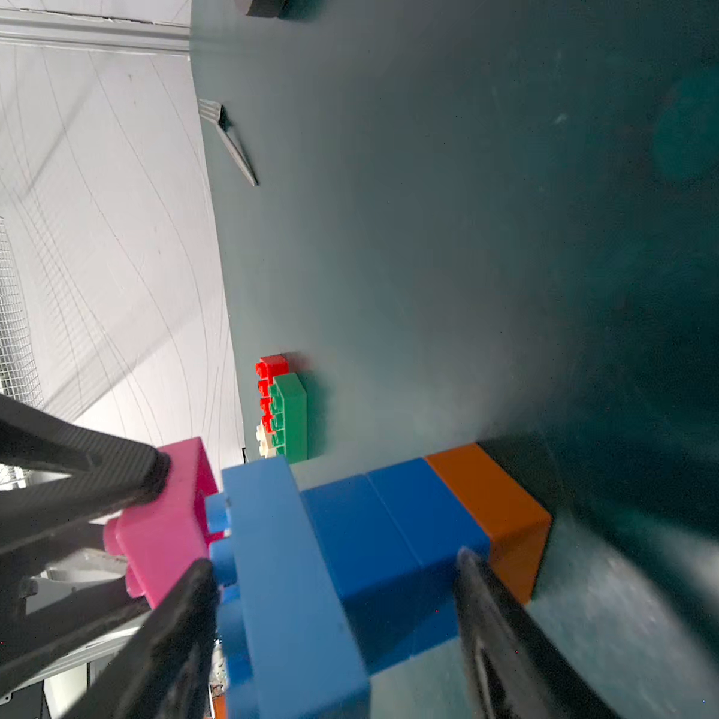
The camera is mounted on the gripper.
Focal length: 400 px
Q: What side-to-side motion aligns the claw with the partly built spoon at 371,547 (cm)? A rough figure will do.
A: 1cm to the right
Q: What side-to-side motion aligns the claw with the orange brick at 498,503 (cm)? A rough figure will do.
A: 5cm to the right
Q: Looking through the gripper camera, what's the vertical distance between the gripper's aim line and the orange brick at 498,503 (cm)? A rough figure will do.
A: 1cm up
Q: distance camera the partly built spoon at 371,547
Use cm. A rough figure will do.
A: 9cm
